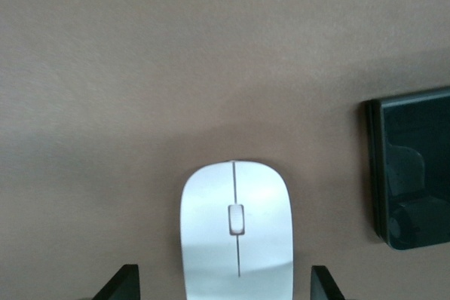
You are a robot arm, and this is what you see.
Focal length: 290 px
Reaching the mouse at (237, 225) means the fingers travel 0.7 centimeters to the right, 3.9 centimeters up and 2.2 centimeters back.
